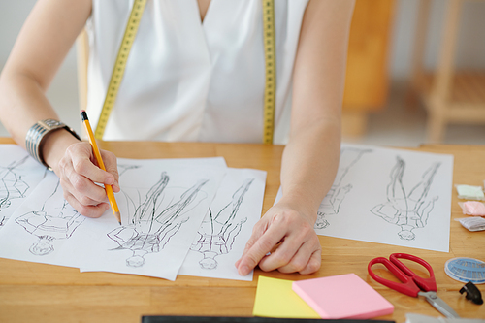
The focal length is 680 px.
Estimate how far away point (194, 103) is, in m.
1.235
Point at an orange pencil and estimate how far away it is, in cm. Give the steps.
Location: (101, 165)
Endpoints: (82, 110), (120, 223)
Size in pixels = sqrt((120 - 82)**2 + (223 - 110)**2) = 119 px
True size ~ 15.3 cm
Distance = focal length * true size / size in pixels = 680 * 15.3 / 119 = 87.4 cm
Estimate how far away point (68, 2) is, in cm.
110.9
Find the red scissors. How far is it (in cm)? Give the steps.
Location: (411, 280)
Endpoints: (373, 258), (459, 316)
Size in pixels = sqrt((459 - 373)**2 + (316 - 258)**2) = 104 px
True size ~ 11.8 cm
Distance = focal length * true size / size in pixels = 680 * 11.8 / 104 = 77.2 cm
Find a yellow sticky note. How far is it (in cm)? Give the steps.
Location: (279, 301)
Endpoints: (256, 290), (319, 317)
Size in pixels = sqrt((319 - 256)**2 + (317 - 290)**2) = 69 px
True size ~ 7.6 cm
Distance = focal length * true size / size in pixels = 680 * 7.6 / 69 = 74.9 cm
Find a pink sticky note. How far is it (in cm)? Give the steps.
Location: (342, 297)
Endpoints: (292, 287), (393, 306)
Size in pixels = sqrt((393 - 292)**2 + (306 - 287)**2) = 103 px
True size ~ 11.4 cm
Distance = focal length * true size / size in pixels = 680 * 11.4 / 103 = 75.3 cm
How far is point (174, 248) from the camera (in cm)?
83.1
